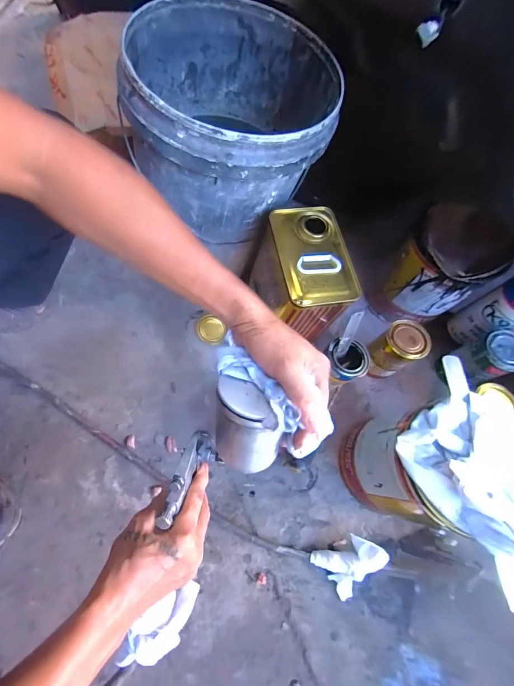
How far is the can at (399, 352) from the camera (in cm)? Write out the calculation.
Edges: (367, 372), (430, 339)
Physical size ≈ 13.5 cm
Size in the image = √((430 - 367)² + (372 - 339)²) = 71 px
Focal length ≈ 340 px
Distance from the camera = focal length · physical size / size in the image = 340 · 13.5 / 71 = 64.6 cm
